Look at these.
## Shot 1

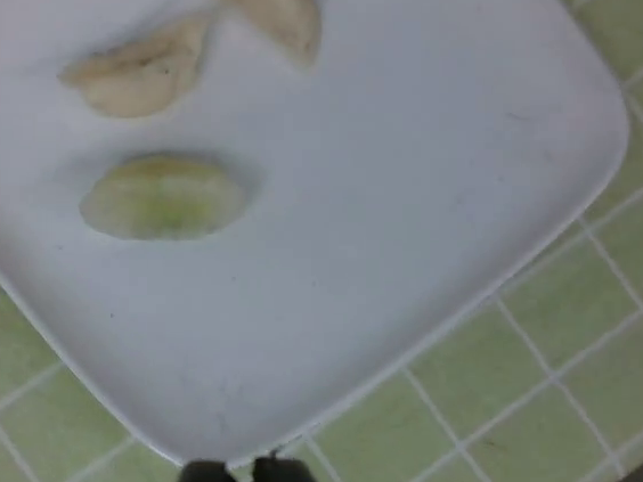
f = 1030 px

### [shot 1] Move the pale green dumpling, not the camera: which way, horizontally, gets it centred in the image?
Right.

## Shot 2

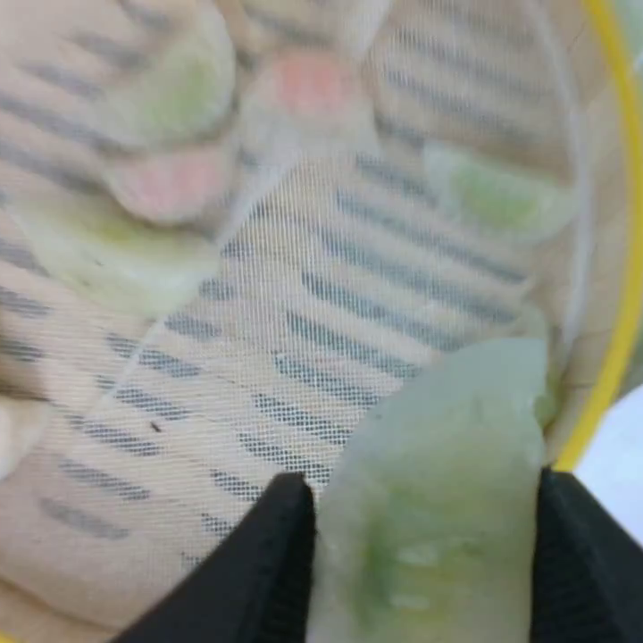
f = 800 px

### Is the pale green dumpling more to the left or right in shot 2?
Left.

